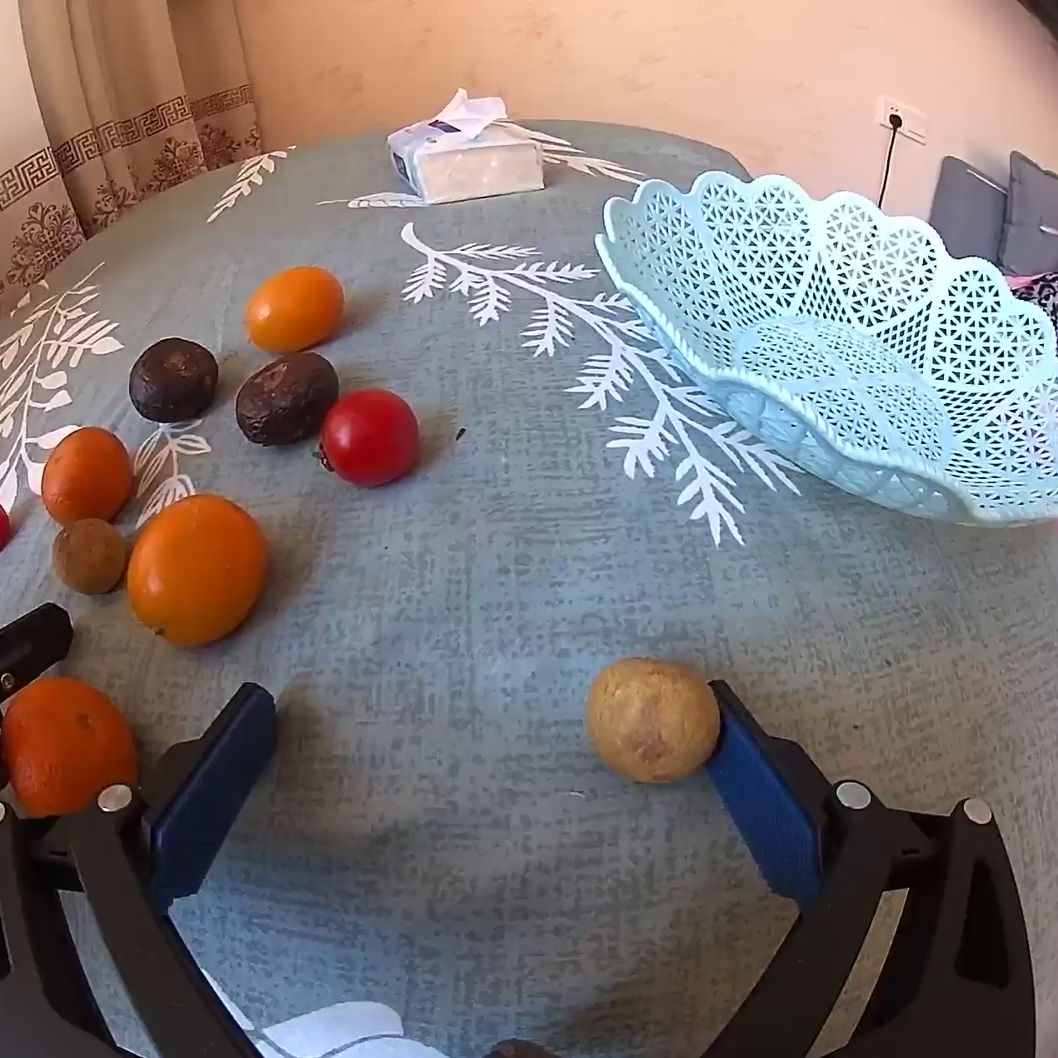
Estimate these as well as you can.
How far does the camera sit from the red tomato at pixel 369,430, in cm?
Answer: 14.1
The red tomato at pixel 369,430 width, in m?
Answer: 0.029
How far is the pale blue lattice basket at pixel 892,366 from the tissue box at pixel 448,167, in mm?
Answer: 299
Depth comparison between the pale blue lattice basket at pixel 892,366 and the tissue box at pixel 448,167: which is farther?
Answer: tissue box
